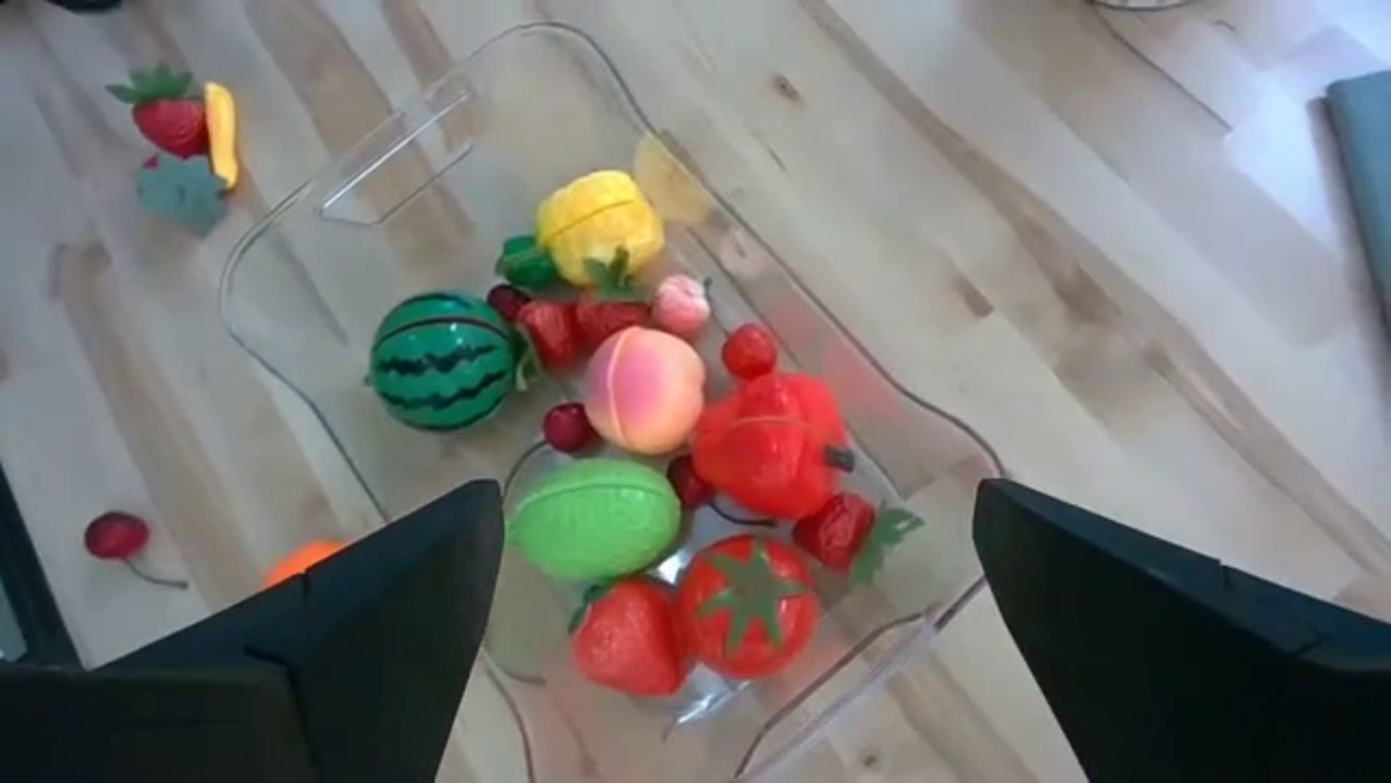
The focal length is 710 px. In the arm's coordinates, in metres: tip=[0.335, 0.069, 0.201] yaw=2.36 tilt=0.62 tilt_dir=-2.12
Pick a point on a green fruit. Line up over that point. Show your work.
Green fruit: at (592, 518)
Spot straight below the gripper: (794, 544)
Offset right in the image ≈ -0.077 m
Offset up in the image ≈ 0.009 m
Image right, in the arm's axes = (cos(yaw), sin(yaw)) = (cos(2.36), sin(2.36)) = (-0.710, 0.704)
Image up, in the arm's axes = (-sin(yaw), cos(yaw)) = (-0.704, -0.710)
Move = offset right × image right + offset up × image up = -0.077 × (-0.710, 0.704) + 0.009 × (-0.704, -0.710) = (0.048, -0.061) m
Target = tip + move = (0.335, 0.069) + (0.048, -0.061) = (0.383, 0.008) m
Length of the move = √(0.048² + (-0.061)²) = 0.078 m
Lined up before the move (within 0.02 m)? 0.078 ≥ 0.02, so no
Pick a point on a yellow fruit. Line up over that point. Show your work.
Yellow fruit: at (598, 225)
Spot straight below the gripper: (794, 544)
Offset right in the image ≈ -0.079 m
Offset up in the image ≈ 0.135 m
Image right, in the arm's axes = (cos(yaw), sin(yaw)) = (cos(2.36), sin(2.36)) = (-0.710, 0.704)
Image up, in the arm's axes = (-sin(yaw), cos(yaw)) = (-0.704, -0.710)
Move = offset right × image right + offset up × image up = -0.079 × (-0.710, 0.704) + 0.135 × (-0.704, -0.710) = (-0.039, -0.151) m
Target = tip + move = (0.335, 0.069) + (-0.039, -0.151) = (0.296, -0.082) m
Length of the move = √((-0.039)² + (-0.151)²) = 0.156 m
Lined up before the move (within 0.02 m)? 0.156 ≥ 0.02, so no
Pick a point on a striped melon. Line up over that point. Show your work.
Striped melon: at (440, 362)
Spot straight below the gripper: (794, 544)
Offset right in the image ≈ -0.142 m
Offset up in the image ≈ 0.073 m
Image right, in the arm's axes = (cos(yaw), sin(yaw)) = (cos(2.36), sin(2.36)) = (-0.710, 0.704)
Image up, in the arm's axes = (-sin(yaw), cos(yaw)) = (-0.704, -0.710)
Move = offset right × image right + offset up × image up = -0.142 × (-0.710, 0.704) + 0.073 × (-0.704, -0.710) = (0.049, -0.152) m
Target = tip + move = (0.335, 0.069) + (0.049, -0.152) = (0.384, -0.083) m
Length of the move = √(0.049² + (-0.152)²) = 0.160 m
Lined up before the move (within 0.02 m)? 0.160 ≥ 0.02, so no
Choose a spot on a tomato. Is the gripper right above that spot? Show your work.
Tomato: at (744, 605)
Spot straight below the gripper: (794, 544)
Offset right in the image ≈ -0.018 m
Offset up in the image ≈ -0.023 m
Image right, in the arm's axes = (cos(yaw), sin(yaw)) = (cos(2.36), sin(2.36)) = (-0.710, 0.704)
Image up, in the arm's axes = (-sin(yaw), cos(yaw)) = (-0.704, -0.710)
Move = offset right × image right + offset up × image up = -0.018 × (-0.710, 0.704) + (-0.023) × (-0.704, -0.710) = (0.029, 0.004) m
Target = tip + move = (0.335, 0.069) + (0.029, 0.004) = (0.364, 0.073) m
Length of the move = √(0.029² + 0.004²) = 0.029 m
Lined up (within 0.02 m)? 0.029 ≥ 0.02, so no
